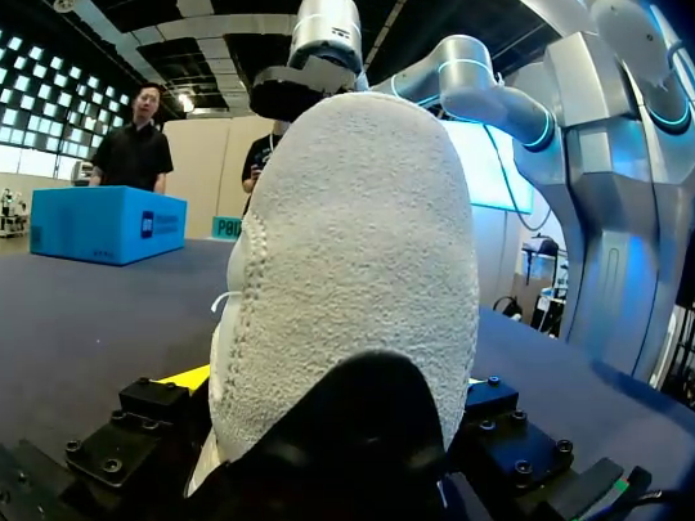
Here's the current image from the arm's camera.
(1) How far from the camera would you say point (220, 180) is, in m? Tell me briefly.
Solution: The camera is separated from point (220, 180) by 2.28 meters.
(2) How far from the camera would you say point (497, 126) is, in m? Tell me briefly.
Solution: The camera is separated from point (497, 126) by 0.48 meters.
(3) How far from the camera would you say point (180, 269) is, in m? Tell me briefly.
Solution: The camera is separated from point (180, 269) by 0.42 meters.
(4) How far from the camera would you say point (545, 319) is, in m? Tell me briefly.
Solution: The camera is separated from point (545, 319) by 1.91 meters.
